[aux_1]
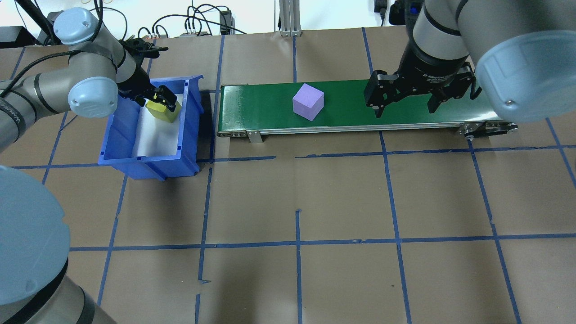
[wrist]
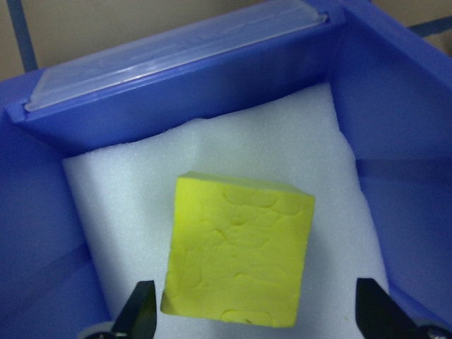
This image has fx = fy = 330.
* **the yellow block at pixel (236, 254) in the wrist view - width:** 2.3 inches
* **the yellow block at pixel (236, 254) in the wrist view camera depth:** 5.5 inches
